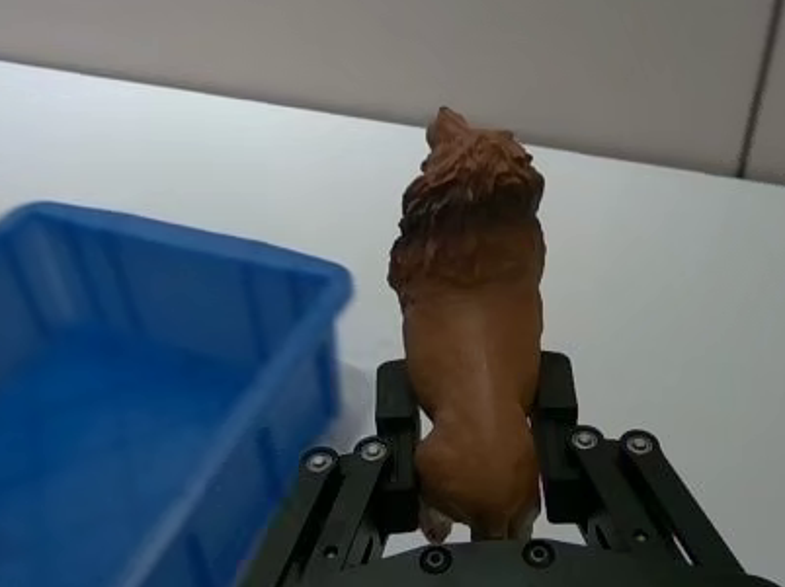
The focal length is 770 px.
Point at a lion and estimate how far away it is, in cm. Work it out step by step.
Pixel: (469, 305)
Edges: (459, 522), (471, 126)
Apparent size = √((471 - 459)² + (522 - 126)²) = 396 px
Physical size ≈ 7.8 cm
Distance = focal length · physical size / apparent size = 770 · 7.8 / 396 = 15.2 cm
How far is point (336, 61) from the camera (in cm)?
58.0
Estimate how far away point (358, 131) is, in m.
0.57
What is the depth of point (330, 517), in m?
0.13
